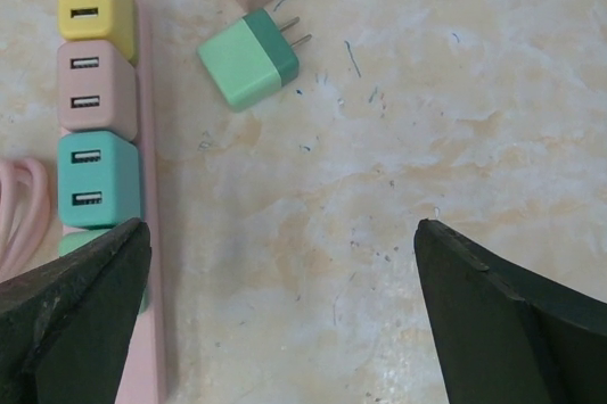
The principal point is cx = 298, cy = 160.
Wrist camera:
> Assuming camera axes x right, y down, z forward, what's the position vector of the boxy green plug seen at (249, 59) with respect to the gripper fingertips, in cm?
-2.2, -7.5, 11.9
> Could you estimate how far the teal charger is from the gripper's fingertips in each direction? Please give signed x, y, z in cm, where the axes are x right, y down, z forward.
-8.1, -2.0, 5.9
